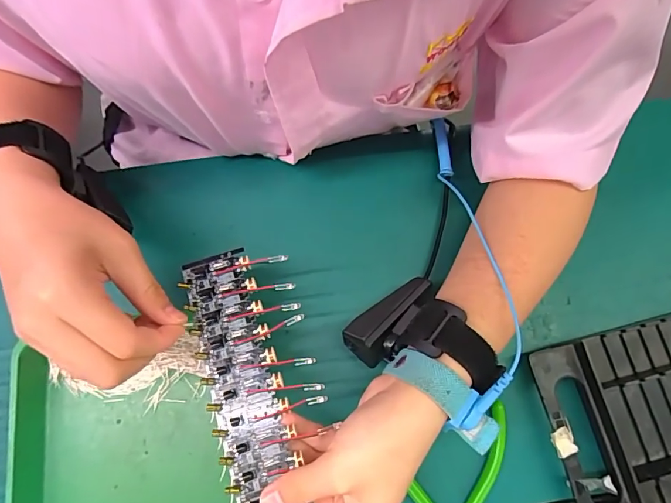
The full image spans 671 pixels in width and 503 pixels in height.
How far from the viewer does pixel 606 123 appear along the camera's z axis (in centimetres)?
26.1

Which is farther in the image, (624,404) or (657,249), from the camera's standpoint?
(657,249)

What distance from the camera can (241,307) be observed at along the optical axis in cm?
27.7

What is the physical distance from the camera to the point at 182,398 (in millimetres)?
318

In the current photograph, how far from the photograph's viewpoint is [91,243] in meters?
0.236

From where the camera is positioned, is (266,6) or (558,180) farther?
(558,180)

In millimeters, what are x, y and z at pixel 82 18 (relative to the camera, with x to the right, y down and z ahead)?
(-119, -110, 220)

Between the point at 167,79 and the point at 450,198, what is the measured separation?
0.213 m

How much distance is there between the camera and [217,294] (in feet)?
0.920

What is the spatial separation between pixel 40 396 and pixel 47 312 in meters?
0.153

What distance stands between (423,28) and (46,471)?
0.380m

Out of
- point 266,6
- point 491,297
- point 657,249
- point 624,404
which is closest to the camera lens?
point 266,6

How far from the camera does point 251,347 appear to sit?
26.8 centimetres

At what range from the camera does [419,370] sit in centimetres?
22.8

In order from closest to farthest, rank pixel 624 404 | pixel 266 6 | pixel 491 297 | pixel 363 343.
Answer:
1. pixel 266 6
2. pixel 491 297
3. pixel 363 343
4. pixel 624 404

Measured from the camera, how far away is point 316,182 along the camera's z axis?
14.09 inches

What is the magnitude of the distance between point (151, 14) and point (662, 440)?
421 mm

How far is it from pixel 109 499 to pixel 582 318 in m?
0.373

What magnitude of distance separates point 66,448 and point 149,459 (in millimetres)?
65

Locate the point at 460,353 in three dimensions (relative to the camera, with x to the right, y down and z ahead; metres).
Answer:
(0.070, 0.057, 0.234)

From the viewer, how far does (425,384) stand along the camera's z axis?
222 mm

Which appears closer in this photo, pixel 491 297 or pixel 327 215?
pixel 491 297

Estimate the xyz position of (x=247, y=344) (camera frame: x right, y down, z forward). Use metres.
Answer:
(-0.054, 0.058, 0.269)
